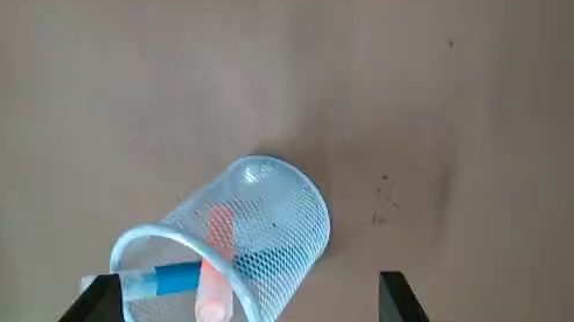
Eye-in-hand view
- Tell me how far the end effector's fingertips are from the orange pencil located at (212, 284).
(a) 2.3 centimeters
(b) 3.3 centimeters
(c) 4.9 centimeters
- (c) 4.9 centimeters
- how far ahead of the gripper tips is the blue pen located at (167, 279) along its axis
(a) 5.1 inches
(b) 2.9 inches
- (b) 2.9 inches
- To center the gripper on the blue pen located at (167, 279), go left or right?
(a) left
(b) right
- (a) left
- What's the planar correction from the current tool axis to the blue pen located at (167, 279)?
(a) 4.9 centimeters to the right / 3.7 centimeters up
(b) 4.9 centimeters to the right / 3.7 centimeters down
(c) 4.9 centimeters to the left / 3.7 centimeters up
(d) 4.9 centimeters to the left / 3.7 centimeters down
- (d) 4.9 centimeters to the left / 3.7 centimeters down
